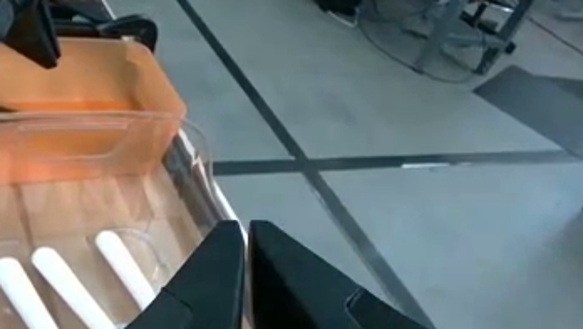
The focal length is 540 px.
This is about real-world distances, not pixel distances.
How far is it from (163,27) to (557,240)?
78.15 inches

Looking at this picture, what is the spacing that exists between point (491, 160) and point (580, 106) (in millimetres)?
1427

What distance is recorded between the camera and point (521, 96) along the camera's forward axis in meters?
3.624

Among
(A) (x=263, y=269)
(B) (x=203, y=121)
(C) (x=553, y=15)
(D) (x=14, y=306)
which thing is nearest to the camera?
(A) (x=263, y=269)

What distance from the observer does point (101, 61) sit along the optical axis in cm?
51.3

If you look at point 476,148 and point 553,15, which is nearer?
point 476,148

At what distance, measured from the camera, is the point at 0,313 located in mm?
324

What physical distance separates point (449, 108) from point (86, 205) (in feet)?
9.478

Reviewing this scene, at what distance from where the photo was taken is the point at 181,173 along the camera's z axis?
48.1 cm

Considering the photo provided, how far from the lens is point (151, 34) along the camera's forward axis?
0.647 meters

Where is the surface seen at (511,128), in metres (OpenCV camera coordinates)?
(1.179, -0.199, 3.198)

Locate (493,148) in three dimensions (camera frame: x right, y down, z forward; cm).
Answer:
(98.4, -8.1, 290.5)

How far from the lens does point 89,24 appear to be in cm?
60.6

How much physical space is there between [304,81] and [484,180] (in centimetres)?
94.2

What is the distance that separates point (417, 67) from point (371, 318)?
11.287 feet

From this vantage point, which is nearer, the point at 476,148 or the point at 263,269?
the point at 263,269

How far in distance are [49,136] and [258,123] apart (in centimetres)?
189.5

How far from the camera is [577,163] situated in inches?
123.20

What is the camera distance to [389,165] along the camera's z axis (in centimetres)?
241.7

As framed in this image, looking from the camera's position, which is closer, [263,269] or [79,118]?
[263,269]

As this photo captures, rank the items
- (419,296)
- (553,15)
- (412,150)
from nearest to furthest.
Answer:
(419,296)
(412,150)
(553,15)

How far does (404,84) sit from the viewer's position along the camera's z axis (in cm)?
313.8

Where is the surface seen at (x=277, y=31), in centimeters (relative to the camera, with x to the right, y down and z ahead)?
(-9.0, -75.4, 310.5)
